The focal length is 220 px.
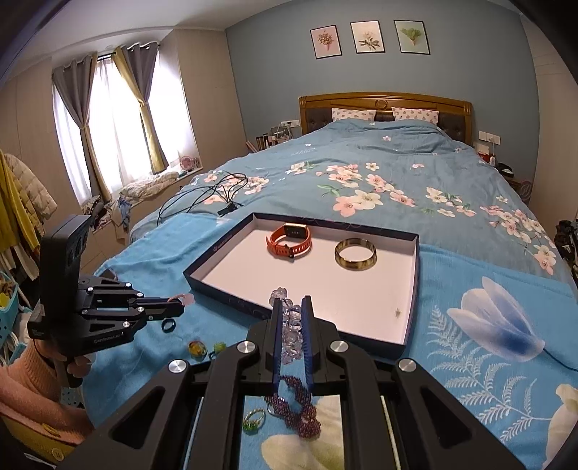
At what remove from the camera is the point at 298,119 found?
2256 mm

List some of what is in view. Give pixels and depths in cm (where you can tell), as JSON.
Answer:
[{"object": "black cable", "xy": [210, 192]}, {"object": "amber bead", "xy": [197, 349], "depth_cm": 21.4}, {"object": "clear bead bracelet", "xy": [291, 325]}]

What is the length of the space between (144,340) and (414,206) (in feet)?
2.271

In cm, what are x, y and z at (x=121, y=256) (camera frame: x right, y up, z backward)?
(-40.7, -1.4, -42.3)

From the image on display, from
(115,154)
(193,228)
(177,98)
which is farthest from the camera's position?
(177,98)

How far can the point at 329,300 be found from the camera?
0.258 metres

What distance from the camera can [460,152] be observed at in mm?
1083

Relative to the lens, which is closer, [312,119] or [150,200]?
[150,200]

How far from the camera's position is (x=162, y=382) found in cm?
5.5

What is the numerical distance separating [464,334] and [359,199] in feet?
1.514

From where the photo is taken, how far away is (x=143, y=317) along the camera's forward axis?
17.3 cm

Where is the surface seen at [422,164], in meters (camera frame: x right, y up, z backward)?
(0.668, 0.436, -0.921)

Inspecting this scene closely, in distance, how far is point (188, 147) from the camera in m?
2.248

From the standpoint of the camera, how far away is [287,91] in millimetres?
2090

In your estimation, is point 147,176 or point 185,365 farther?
point 147,176

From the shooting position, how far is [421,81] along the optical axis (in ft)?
4.360

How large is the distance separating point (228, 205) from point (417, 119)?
172.3cm

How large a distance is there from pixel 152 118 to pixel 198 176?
5.331 ft
